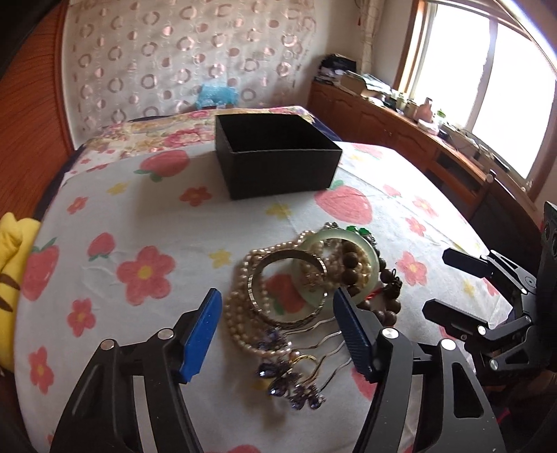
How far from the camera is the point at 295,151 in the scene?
205 mm

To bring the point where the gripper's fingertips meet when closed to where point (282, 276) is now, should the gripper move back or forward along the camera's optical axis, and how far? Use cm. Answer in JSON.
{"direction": "forward", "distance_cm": 4.4}

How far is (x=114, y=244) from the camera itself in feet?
0.542

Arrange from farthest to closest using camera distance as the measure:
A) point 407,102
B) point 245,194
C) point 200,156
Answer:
1. point 407,102
2. point 200,156
3. point 245,194

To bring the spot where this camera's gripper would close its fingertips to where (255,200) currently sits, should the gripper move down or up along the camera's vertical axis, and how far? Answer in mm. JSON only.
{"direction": "up", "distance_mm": 74}

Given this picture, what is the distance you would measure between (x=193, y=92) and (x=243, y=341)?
2.131 m

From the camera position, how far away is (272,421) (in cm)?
9.9

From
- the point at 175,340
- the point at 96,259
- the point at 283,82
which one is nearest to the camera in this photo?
the point at 175,340

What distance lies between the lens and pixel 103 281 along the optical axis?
138mm

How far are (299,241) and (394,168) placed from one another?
0.304 metres

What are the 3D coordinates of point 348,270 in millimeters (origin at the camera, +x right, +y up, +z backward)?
(56, -27, -163)

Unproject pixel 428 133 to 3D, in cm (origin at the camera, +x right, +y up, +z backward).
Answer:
(98.7, 68.3, -103.2)

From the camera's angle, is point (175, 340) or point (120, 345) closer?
point (175, 340)

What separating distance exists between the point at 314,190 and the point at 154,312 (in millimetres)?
218

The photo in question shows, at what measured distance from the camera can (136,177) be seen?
0.236m

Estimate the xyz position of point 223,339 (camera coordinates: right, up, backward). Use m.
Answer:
(-0.038, -0.071, -0.132)

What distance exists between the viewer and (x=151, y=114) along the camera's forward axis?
150.1cm

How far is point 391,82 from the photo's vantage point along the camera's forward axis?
4.586ft

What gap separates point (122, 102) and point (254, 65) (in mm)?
1272

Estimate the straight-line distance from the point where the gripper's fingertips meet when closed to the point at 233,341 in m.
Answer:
0.048

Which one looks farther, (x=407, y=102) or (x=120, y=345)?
(x=407, y=102)

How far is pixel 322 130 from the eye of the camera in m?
1.197

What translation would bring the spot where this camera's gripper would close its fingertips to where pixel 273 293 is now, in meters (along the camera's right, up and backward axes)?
(-0.004, -0.009, -0.033)

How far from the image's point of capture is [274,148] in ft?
1.033

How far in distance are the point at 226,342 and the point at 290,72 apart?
7.560 ft

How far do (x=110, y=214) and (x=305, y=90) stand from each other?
235.1 centimetres

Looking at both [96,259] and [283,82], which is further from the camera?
[283,82]
